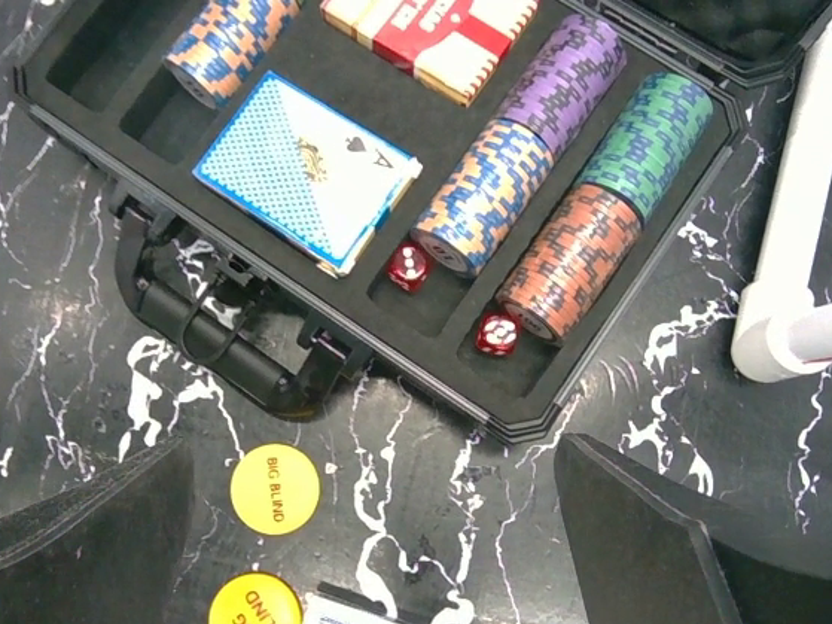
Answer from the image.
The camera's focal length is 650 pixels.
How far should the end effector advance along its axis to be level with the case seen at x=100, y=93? 26 cm in the pointing direction.
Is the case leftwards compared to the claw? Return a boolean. True
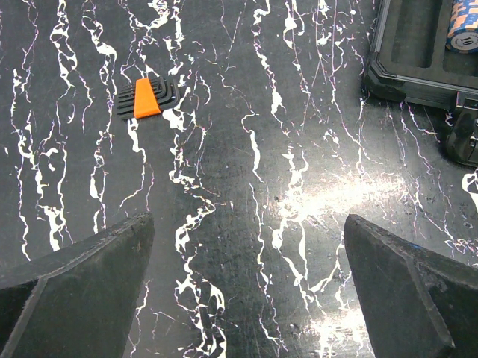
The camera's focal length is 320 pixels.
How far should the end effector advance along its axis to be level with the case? 21 cm in the pointing direction.
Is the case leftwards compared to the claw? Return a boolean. False
